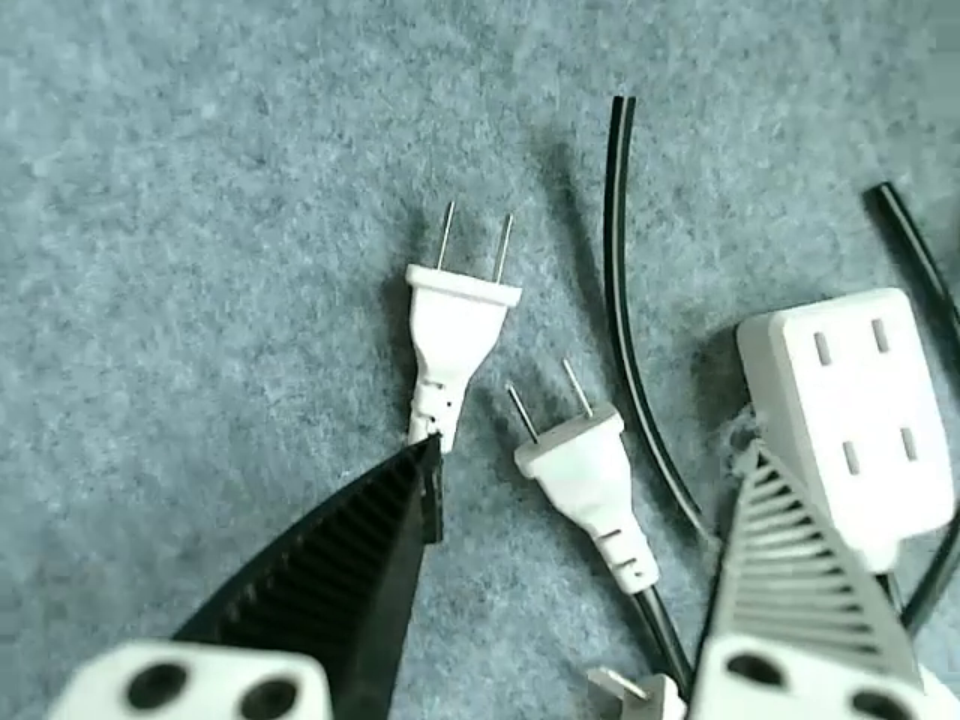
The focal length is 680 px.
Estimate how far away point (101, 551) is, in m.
0.150
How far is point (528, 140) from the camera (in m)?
0.147
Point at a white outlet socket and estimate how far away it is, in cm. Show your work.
Position in the image: (852, 416)
Edges: (819, 301), (887, 573)
Apparent size = √((887 - 819)² + (573 - 301)²) = 280 px
Real size ≈ 5.5 cm
Distance from the camera = focal length × real size / apparent size = 680 × 5.5 / 280 = 13.4 cm
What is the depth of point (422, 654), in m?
0.153
